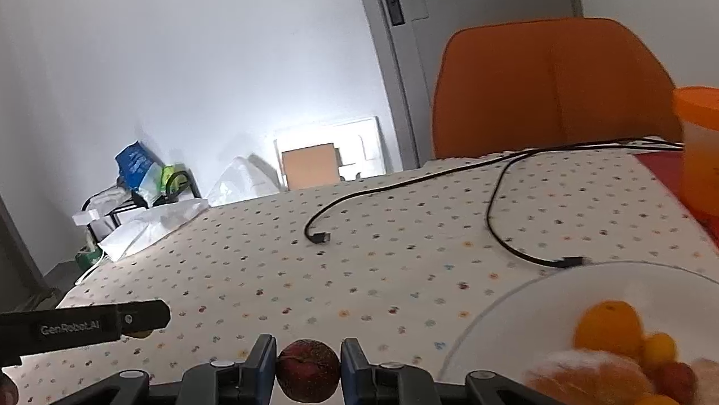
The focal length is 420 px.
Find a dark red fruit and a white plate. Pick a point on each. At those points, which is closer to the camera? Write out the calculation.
Dark red fruit: pixel (308, 369), depth ~ 11.9 cm
White plate: pixel (525, 313), depth ~ 21.8 cm
Compare the depths: 11.9 < 21.8
Answer: dark red fruit
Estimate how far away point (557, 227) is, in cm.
33.4
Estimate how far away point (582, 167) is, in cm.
41.1
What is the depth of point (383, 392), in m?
0.10
